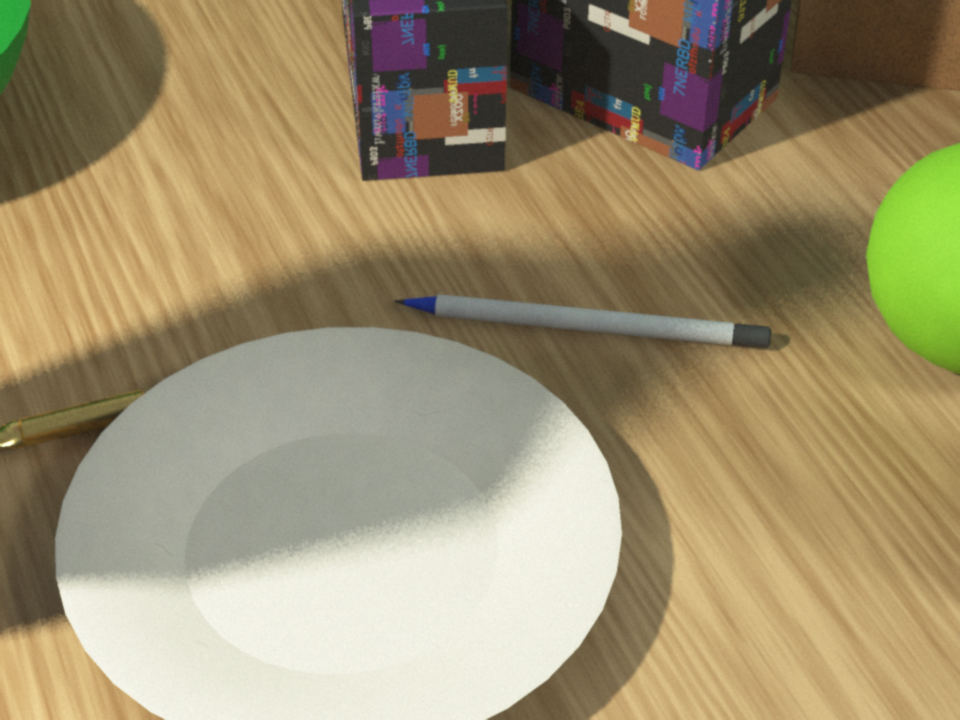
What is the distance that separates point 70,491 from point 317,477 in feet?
0.261

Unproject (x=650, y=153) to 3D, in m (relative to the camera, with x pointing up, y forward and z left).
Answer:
(0.084, 0.715, -0.069)

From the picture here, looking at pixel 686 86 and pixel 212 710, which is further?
pixel 686 86

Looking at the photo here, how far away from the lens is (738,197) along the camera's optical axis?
0.695 metres

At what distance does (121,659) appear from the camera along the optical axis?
512 mm

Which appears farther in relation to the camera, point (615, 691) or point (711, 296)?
point (711, 296)

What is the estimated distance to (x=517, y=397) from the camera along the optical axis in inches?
23.28

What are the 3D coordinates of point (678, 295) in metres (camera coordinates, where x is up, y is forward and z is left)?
(0.024, 0.653, -0.074)

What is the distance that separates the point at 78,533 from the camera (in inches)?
21.51

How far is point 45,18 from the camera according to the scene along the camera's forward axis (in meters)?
0.785

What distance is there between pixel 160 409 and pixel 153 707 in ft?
0.397

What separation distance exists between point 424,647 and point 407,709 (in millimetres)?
31

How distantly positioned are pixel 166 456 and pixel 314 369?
2.38 inches

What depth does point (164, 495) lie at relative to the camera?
568 mm

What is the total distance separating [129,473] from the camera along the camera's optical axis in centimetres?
56.8

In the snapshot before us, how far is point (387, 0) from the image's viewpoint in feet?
2.146

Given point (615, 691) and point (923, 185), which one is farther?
point (923, 185)
